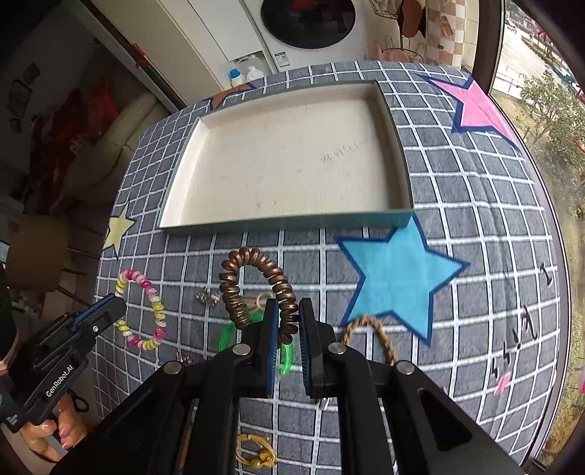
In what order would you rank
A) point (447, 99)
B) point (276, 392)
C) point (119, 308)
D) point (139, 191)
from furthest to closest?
point (139, 191) > point (447, 99) > point (276, 392) > point (119, 308)

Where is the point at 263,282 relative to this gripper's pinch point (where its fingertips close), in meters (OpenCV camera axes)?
(-0.025, -0.003, 0.099)

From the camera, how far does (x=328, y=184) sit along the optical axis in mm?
234

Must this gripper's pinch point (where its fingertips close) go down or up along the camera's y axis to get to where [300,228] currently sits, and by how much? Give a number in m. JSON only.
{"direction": "up", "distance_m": 0.058}

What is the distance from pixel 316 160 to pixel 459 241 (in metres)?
0.184

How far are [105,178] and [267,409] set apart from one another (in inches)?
55.77

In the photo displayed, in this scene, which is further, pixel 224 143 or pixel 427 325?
pixel 224 143

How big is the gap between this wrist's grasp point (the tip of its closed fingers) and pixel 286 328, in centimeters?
1.5

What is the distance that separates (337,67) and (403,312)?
0.402 meters

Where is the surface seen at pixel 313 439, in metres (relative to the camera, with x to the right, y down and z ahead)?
(0.027, 0.188, 0.162)

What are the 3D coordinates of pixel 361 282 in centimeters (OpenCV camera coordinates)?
(6.9, 3.0, 19.8)

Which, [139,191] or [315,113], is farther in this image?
[139,191]

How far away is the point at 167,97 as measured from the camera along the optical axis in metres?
0.934

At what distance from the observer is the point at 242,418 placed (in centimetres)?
18.9

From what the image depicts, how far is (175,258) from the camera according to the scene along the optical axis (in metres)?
0.277

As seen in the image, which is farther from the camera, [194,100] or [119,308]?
[194,100]

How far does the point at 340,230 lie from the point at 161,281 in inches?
9.50

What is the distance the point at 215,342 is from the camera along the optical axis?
0.735 feet

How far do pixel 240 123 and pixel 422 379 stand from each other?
379 mm

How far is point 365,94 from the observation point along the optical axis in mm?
251

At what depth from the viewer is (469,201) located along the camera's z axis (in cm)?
18.0

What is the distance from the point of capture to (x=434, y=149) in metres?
0.209

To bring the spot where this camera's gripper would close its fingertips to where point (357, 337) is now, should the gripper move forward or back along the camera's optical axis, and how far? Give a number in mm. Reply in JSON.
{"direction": "forward", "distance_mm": 55}

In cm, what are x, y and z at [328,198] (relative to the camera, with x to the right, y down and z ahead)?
(4.4, -5.4, 23.0)

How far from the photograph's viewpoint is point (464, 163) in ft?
0.626

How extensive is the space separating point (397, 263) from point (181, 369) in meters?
0.192

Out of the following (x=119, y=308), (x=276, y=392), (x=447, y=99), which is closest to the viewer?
(x=119, y=308)
